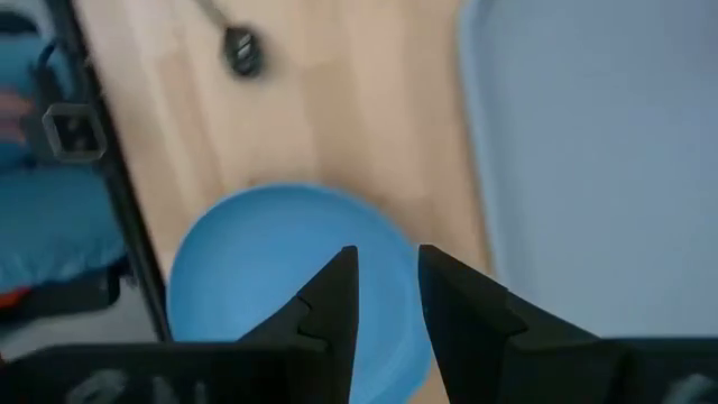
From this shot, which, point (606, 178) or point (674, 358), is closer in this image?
point (674, 358)

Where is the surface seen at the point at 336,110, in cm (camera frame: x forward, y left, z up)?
(30.3, 1.9, 7.6)

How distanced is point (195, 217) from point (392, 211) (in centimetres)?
18.9

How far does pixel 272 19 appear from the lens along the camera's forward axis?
0.296m

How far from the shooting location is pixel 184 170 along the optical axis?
33.9cm

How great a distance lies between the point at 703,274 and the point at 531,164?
0.515ft

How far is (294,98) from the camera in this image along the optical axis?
30.7 centimetres

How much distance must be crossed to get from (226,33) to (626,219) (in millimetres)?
355

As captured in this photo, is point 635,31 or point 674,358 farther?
point 635,31

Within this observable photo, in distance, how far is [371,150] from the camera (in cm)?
30.5

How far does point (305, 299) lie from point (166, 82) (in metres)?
0.327

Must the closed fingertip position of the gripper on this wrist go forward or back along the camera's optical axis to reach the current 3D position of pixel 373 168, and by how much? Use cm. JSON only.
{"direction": "forward", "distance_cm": 19.9}

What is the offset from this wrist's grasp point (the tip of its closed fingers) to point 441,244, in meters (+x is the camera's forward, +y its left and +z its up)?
(0.202, -0.060, -0.018)

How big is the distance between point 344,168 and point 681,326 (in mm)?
300

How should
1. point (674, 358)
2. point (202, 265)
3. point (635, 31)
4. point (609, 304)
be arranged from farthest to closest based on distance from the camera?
point (202, 265) > point (609, 304) > point (635, 31) > point (674, 358)

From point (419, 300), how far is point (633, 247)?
0.174m

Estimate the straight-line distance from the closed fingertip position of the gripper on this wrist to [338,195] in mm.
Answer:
200

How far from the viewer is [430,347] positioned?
1.075 feet

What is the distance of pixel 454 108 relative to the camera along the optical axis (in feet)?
0.937

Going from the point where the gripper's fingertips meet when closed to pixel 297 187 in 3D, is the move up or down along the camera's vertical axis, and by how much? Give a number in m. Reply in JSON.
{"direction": "up", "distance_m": 0.030}

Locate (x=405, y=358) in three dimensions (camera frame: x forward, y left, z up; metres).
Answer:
(0.334, -0.043, -0.145)

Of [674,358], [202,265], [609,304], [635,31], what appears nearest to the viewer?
[674,358]

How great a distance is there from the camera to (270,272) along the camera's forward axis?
34.3cm

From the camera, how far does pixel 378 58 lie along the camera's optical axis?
0.944 feet

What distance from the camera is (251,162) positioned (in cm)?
32.7

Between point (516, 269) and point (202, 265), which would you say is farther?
point (202, 265)

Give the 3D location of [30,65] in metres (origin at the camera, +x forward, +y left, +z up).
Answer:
(0.335, 0.306, 0.127)
